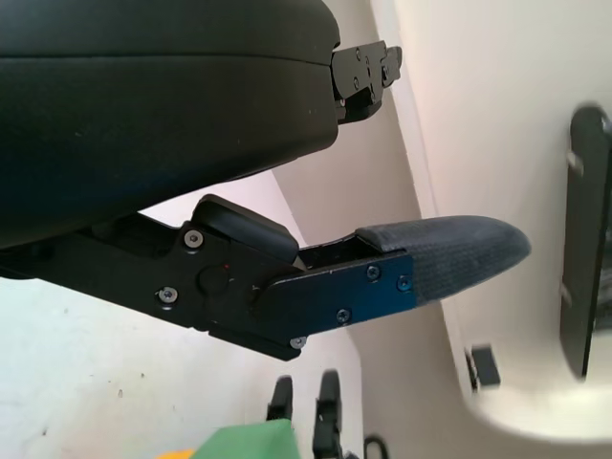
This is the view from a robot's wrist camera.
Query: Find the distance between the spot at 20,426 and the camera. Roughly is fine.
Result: 20 centimetres
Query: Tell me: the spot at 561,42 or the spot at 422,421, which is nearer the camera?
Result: The spot at 561,42
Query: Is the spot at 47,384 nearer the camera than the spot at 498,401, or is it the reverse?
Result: The spot at 47,384
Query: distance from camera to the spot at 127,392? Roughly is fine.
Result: 27 centimetres
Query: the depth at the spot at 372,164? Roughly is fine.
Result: 58 centimetres
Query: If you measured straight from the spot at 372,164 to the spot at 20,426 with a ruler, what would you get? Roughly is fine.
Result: 50 centimetres
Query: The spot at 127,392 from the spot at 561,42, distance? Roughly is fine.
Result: 62 centimetres
